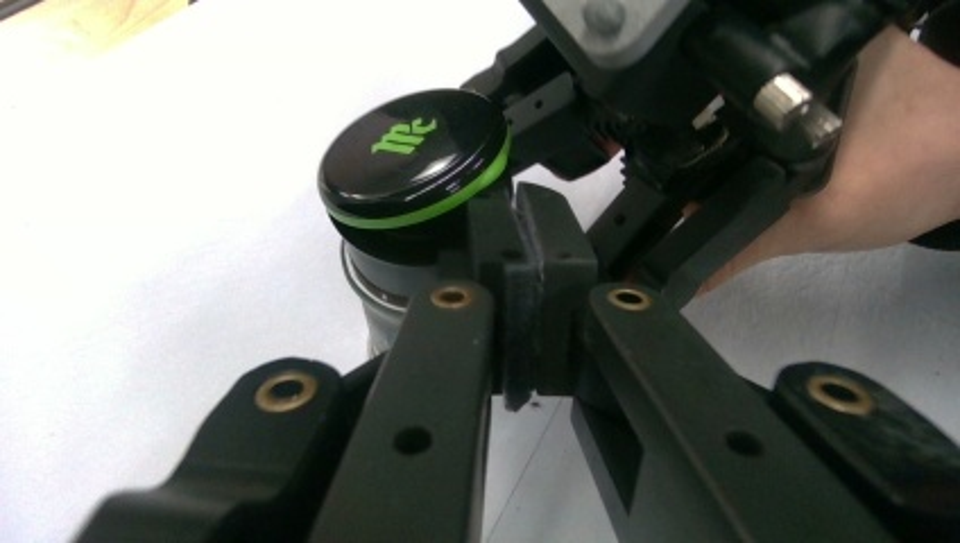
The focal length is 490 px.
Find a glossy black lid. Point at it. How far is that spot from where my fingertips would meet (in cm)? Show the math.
Where the fingertips would meet: at (501, 250), depth ≈ 10.8 cm
Glossy black lid: at (417, 154), depth ≈ 10.7 cm
Forward = object depth - fingertip depth = 10.7 - 10.8 = -0.1 cm
Right of the fingertips ≈ -1.8 cm
Down from the fingertips ≈ -2.1 cm
Total distance = √(forward² + right² + down²) = √((-0.1)² + (-1.8)² + (-2.1)²) = 2.8 cm
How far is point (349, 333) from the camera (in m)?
0.199
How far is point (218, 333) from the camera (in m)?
0.194
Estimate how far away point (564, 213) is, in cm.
9.3
